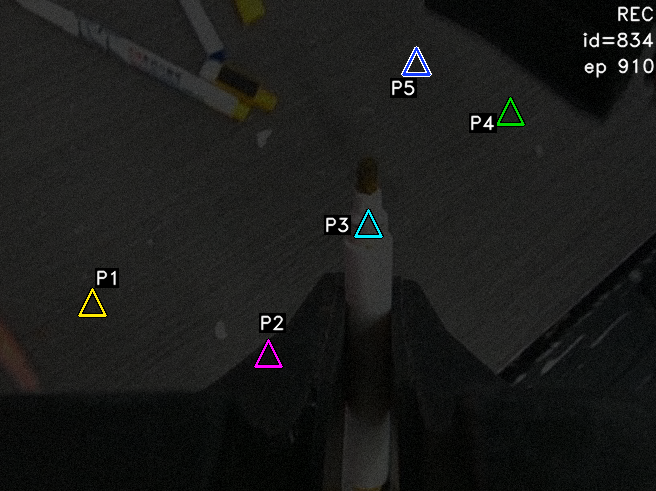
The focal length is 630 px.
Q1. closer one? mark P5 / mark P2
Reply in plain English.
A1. For mark P5 versus mark P2, closer to the camera is mark P2.

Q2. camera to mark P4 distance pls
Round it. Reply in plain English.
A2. From the viewpoint of this photo, mark P4 is 40 centimetres away.

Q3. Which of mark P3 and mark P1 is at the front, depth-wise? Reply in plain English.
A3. Of mark P3 and mark P1, nearest the camera position is mark P3.

